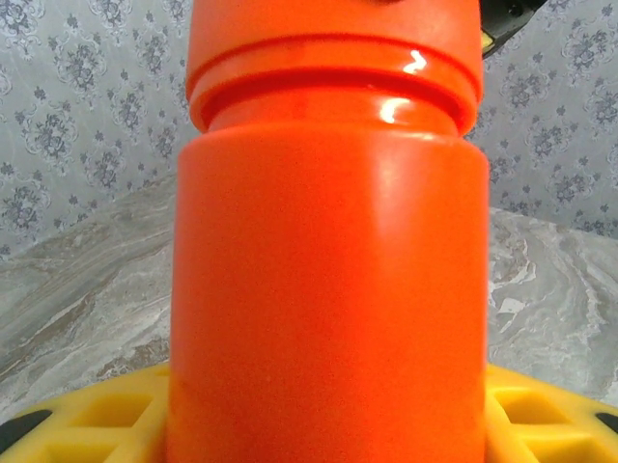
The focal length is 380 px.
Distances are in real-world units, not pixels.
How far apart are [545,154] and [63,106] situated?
0.67 metres

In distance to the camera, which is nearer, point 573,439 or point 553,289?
point 573,439

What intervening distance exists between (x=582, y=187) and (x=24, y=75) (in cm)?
75.4

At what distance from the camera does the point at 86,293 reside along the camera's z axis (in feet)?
1.20

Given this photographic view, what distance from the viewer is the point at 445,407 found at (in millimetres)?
51

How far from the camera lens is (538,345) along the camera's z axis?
363mm

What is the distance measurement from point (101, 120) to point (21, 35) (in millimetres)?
121

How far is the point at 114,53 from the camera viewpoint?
469 millimetres

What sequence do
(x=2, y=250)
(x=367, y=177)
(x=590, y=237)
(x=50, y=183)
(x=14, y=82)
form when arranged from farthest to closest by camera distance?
(x=590, y=237) → (x=50, y=183) → (x=2, y=250) → (x=14, y=82) → (x=367, y=177)

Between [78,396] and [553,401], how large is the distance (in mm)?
82

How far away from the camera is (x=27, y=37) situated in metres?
0.38

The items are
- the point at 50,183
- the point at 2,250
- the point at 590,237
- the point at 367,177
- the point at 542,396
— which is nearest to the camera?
the point at 367,177

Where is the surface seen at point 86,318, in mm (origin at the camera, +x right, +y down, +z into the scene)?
(-206, 79, 340)

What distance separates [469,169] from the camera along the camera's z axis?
0.172 ft

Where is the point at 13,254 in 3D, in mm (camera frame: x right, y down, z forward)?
(-335, 25, 418)

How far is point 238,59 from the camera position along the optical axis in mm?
51

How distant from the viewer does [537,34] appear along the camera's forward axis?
521 millimetres

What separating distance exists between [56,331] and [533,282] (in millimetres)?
498

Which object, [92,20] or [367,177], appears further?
[92,20]

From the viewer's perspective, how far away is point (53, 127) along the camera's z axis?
42.3cm

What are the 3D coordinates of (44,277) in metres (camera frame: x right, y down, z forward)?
(-0.271, 0.046, 0.377)

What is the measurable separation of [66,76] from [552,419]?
0.52 m

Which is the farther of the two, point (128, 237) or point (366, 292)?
point (128, 237)
